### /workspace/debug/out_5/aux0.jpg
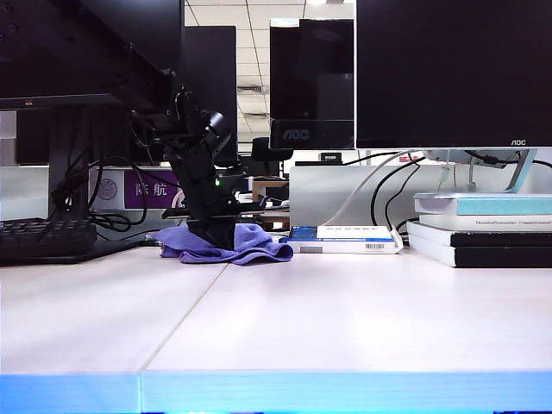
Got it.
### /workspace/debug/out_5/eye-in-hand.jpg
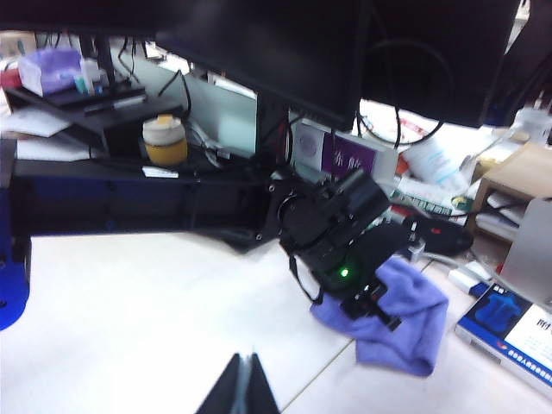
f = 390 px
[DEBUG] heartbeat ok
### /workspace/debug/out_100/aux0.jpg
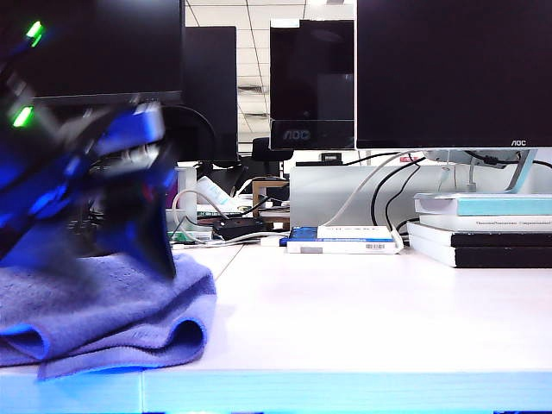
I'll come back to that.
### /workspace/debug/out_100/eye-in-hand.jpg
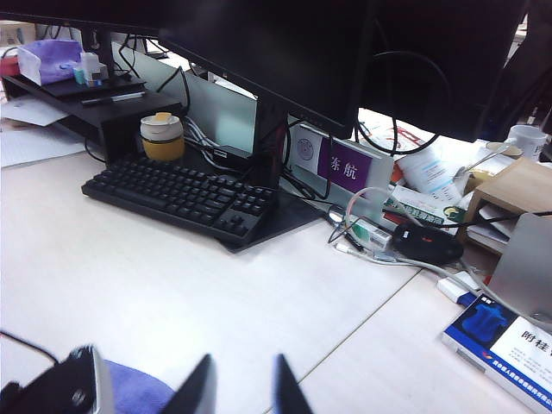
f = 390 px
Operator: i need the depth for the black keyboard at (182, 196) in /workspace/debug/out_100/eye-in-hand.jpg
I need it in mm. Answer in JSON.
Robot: {"answer_mm": 722}
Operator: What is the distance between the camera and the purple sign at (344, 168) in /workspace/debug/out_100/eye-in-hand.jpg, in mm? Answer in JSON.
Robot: {"answer_mm": 708}
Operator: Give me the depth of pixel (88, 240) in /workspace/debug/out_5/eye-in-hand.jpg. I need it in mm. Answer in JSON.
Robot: {"answer_mm": 685}
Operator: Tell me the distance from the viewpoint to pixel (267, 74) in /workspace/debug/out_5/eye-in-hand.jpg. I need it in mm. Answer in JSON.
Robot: {"answer_mm": 548}
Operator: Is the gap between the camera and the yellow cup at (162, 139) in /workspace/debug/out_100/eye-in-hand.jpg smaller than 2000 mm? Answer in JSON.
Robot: {"answer": true}
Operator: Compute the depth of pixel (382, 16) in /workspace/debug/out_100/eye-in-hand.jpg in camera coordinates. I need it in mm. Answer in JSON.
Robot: {"answer_mm": 634}
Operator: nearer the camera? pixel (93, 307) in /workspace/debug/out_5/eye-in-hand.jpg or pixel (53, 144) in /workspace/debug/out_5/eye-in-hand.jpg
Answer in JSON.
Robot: {"answer": "pixel (93, 307) in /workspace/debug/out_5/eye-in-hand.jpg"}
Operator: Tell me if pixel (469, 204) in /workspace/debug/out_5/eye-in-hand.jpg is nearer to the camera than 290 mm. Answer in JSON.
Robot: {"answer": false}
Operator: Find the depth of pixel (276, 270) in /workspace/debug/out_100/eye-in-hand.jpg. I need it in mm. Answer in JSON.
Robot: {"answer_mm": 635}
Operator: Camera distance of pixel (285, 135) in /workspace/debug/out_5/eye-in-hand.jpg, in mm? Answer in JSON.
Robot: {"answer_mm": 692}
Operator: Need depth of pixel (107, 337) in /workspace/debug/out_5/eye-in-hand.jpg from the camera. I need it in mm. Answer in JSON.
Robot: {"answer_mm": 517}
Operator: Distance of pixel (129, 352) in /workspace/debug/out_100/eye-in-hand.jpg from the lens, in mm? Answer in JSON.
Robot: {"answer_mm": 492}
